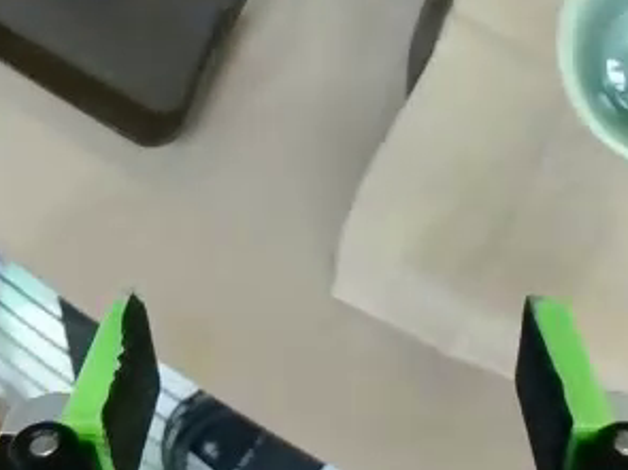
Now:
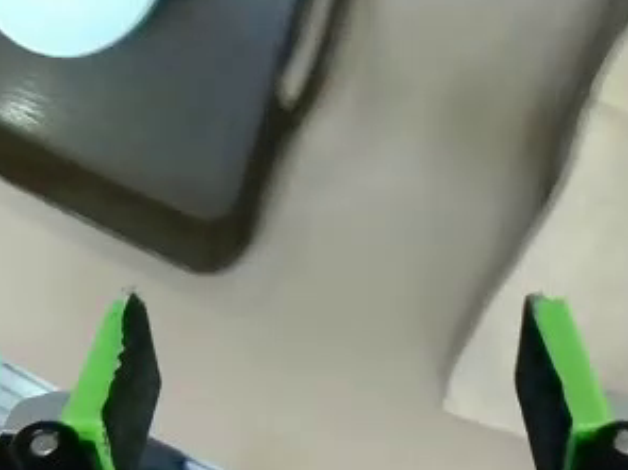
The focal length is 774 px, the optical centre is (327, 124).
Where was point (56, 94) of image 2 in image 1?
[66, 8]
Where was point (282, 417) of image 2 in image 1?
[198, 299]
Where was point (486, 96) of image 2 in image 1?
[379, 15]
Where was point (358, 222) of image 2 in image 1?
[275, 116]
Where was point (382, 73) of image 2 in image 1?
out of view
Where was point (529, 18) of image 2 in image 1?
out of view
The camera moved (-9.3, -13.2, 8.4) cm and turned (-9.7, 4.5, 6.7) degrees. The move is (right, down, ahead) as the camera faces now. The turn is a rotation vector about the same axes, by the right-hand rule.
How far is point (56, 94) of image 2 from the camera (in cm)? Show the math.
In image 1: (66, 8)
Lens distortion: too large to triangulate
Depth ≈ 42.4 cm
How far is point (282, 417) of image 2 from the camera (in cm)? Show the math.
In image 1: (198, 299)
Lens distortion: too large to triangulate
Depth ≈ 44.2 cm
